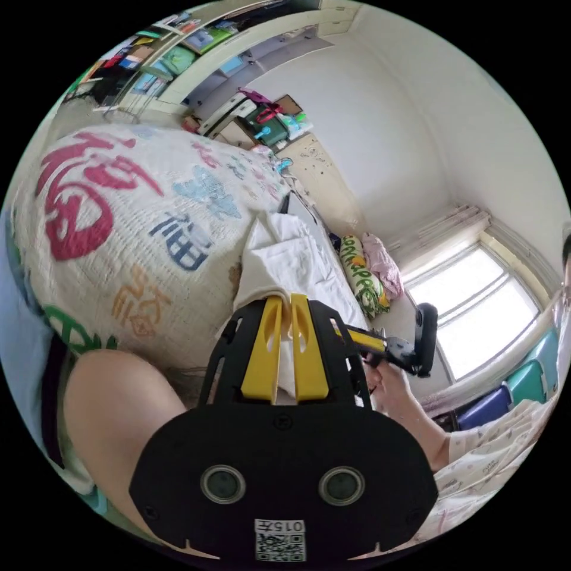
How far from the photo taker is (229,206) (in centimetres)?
51.1

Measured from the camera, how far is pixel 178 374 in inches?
9.67

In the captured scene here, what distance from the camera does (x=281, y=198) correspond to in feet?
4.250

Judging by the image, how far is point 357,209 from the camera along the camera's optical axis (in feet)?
10.444

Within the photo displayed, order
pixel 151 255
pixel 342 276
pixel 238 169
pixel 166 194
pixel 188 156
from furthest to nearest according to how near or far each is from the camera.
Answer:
pixel 342 276
pixel 238 169
pixel 188 156
pixel 166 194
pixel 151 255

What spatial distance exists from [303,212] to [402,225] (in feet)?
10.049

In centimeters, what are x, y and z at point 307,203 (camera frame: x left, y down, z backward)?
(-34.1, -156.3, -270.8)

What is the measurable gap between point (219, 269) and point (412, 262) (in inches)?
139.70

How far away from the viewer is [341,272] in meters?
2.099

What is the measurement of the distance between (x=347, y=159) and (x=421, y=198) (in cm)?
197.2

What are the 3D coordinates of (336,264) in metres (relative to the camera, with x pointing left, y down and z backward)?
(-0.625, -0.342, -2.087)

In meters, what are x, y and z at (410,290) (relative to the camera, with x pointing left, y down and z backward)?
(-2.548, -0.020, -2.958)

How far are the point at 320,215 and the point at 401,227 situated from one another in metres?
2.028

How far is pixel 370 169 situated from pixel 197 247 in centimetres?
380.9

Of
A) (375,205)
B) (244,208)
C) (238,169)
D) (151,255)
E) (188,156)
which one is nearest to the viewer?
(151,255)

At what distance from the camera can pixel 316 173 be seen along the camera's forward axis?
2.782 metres

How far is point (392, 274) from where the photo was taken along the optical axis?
7.603ft

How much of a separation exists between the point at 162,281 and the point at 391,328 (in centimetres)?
298.8

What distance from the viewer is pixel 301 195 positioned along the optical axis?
2.610 metres

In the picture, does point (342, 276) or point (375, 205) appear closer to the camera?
point (342, 276)

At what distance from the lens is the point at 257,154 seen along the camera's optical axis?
5.436 ft

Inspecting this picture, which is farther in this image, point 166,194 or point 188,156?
point 188,156

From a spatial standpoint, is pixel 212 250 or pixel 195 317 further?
pixel 212 250
